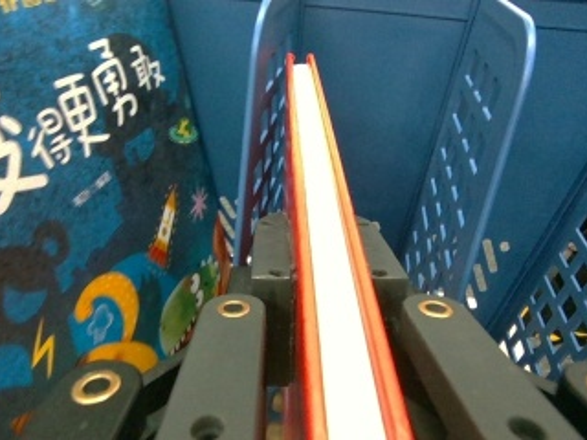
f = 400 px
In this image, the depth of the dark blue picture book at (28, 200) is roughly 0.128 metres.
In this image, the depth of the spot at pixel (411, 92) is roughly 0.208 metres.
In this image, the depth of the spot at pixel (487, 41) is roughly 0.159 metres.
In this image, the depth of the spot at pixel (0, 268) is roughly 0.120 metres.
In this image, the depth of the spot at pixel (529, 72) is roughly 0.118 metres.
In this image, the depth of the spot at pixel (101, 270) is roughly 0.164 metres.
